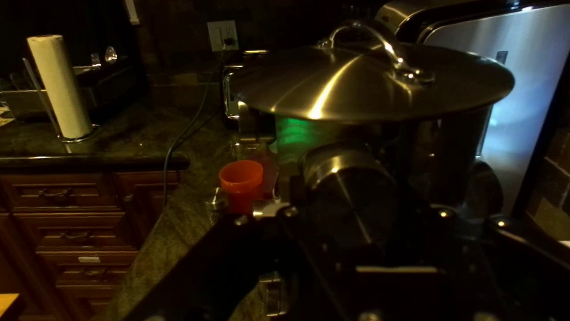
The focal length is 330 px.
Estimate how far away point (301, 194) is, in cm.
14.3
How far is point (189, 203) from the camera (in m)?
0.671
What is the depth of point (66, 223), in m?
1.040
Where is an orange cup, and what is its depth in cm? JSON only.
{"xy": [240, 175], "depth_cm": 58.3}
